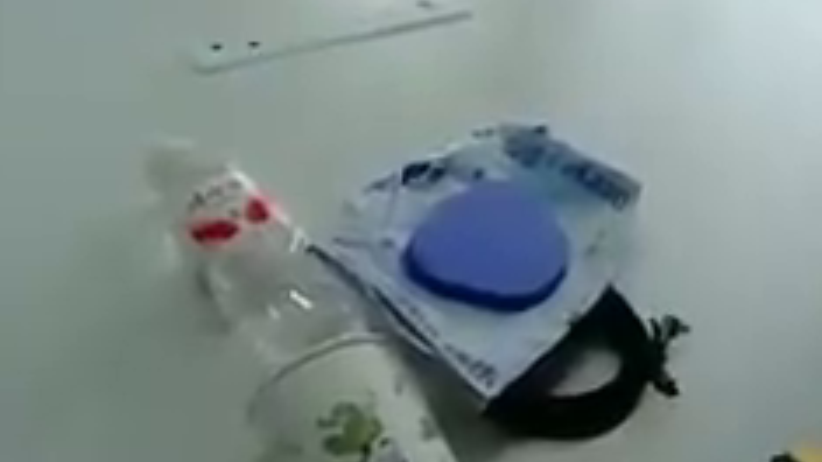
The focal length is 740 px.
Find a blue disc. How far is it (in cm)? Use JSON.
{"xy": [487, 253], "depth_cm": 37.3}
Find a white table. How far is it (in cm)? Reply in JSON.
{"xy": [33, 260], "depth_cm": 39.9}
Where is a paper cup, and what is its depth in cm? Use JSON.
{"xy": [365, 453], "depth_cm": 25.2}
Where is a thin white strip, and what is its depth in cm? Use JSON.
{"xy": [330, 33], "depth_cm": 67.5}
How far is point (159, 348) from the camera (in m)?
0.354
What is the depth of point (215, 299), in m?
0.366
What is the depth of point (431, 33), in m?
0.690
